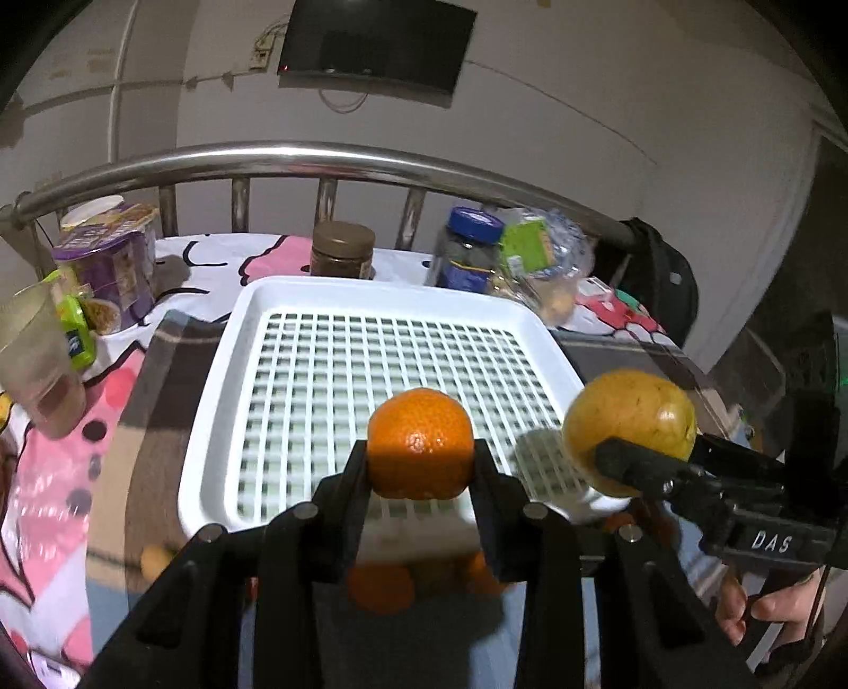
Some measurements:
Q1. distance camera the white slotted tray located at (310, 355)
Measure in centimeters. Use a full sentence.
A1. From the viewpoint of this photo, the white slotted tray located at (310, 355) is 26.3 cm away.

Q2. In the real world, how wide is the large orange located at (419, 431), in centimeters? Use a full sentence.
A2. The width across the large orange located at (419, 431) works out to 3.5 cm.

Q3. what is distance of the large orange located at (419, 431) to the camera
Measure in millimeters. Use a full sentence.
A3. From the lens, the large orange located at (419, 431) is about 101 mm away.

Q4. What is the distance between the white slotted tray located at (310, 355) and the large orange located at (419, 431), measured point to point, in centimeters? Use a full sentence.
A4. The white slotted tray located at (310, 355) and the large orange located at (419, 431) sit about 18.8 cm from each other.

